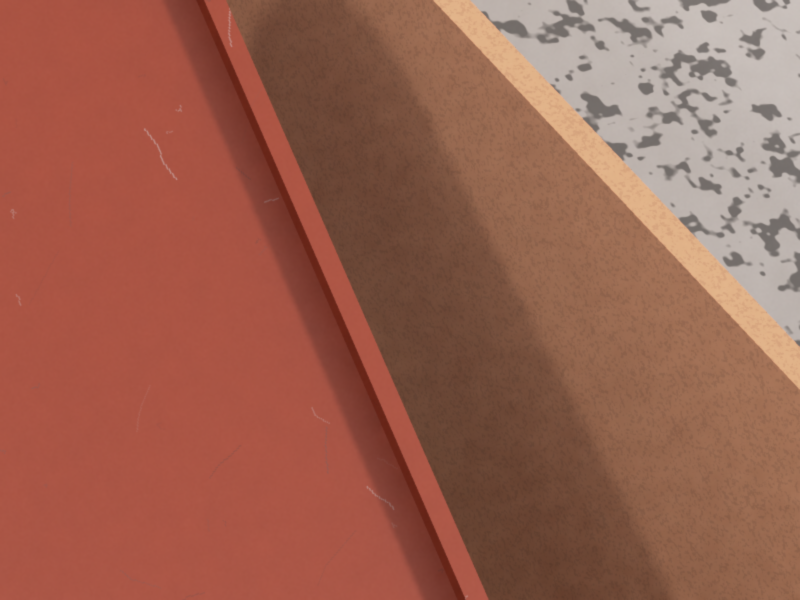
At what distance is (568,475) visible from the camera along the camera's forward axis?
506 millimetres

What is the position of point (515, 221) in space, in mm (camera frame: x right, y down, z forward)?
(21, -15, 488)

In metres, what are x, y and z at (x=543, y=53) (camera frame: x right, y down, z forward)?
(0.044, -0.075, 0.804)

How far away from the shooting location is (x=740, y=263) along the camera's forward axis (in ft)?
2.504

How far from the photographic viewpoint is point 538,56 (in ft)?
2.633

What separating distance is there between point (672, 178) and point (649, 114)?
0.026 metres

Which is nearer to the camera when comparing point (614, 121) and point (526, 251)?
point (526, 251)

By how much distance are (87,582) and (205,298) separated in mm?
52

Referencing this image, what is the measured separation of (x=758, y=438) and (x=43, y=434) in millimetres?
122

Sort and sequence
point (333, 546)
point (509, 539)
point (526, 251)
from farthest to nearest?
point (509, 539), point (526, 251), point (333, 546)

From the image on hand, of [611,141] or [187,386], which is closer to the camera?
[187,386]

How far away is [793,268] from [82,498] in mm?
374

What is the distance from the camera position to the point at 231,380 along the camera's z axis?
1.446 ft

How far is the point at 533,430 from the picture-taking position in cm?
51.0

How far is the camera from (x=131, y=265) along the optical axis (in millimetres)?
444

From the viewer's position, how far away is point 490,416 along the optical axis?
52.0 centimetres

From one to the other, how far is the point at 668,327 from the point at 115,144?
0.334ft

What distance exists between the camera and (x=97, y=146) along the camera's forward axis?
44.8cm

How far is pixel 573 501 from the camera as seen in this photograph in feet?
1.666

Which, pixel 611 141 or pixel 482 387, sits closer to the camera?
pixel 482 387

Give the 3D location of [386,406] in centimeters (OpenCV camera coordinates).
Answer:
(-0.2, 1.8, 43.4)

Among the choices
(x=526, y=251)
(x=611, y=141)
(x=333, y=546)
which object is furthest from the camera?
(x=611, y=141)

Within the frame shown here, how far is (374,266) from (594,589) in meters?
0.080
